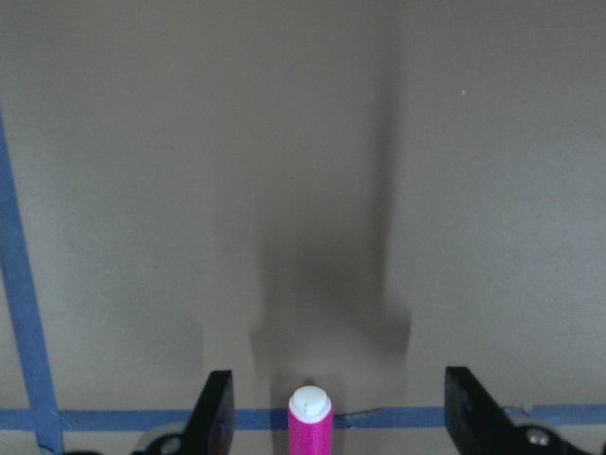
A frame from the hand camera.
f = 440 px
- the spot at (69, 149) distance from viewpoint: 14 cm
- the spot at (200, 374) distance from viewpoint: 16 cm
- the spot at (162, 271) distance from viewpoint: 15 cm
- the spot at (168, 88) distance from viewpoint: 13 cm
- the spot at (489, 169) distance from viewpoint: 14 cm
